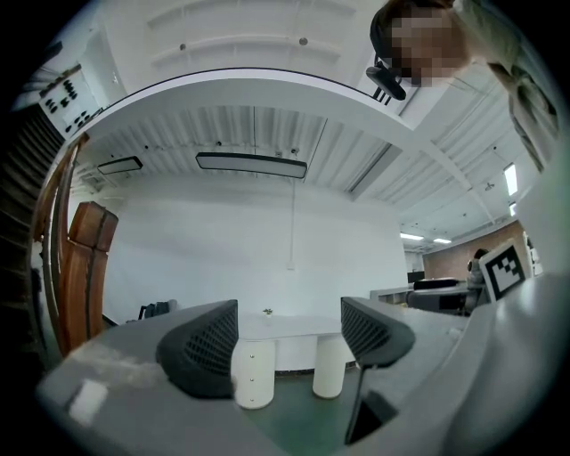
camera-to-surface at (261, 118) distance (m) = 1.08
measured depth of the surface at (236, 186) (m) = 1.79
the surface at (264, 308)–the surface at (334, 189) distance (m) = 1.94
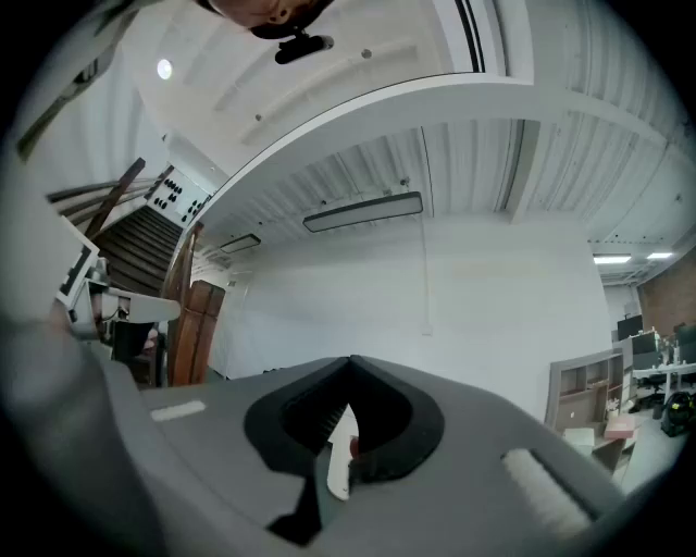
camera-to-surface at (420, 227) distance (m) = 1.72
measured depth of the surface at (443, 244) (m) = 1.53
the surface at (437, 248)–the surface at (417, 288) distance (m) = 0.48
